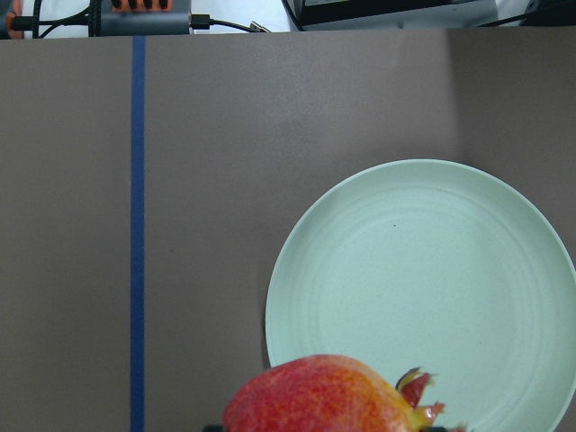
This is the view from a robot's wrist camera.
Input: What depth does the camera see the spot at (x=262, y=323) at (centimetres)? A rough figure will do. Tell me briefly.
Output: Looking through the camera, the spot at (x=262, y=323) is about 32 cm away.
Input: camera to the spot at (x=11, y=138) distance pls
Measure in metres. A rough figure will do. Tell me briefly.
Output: The spot at (x=11, y=138) has a depth from the camera of 0.32 m.
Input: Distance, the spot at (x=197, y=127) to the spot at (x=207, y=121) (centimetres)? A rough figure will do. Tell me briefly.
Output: Going straight from the spot at (x=197, y=127) to the spot at (x=207, y=121) covers 1 cm.
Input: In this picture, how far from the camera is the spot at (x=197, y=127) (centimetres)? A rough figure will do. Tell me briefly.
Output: Measured from the camera, the spot at (x=197, y=127) is 33 cm away.
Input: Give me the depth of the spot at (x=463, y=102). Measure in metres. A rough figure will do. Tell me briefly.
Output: The distance between the lens and the spot at (x=463, y=102) is 0.35 m.
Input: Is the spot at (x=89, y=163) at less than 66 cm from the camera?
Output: yes
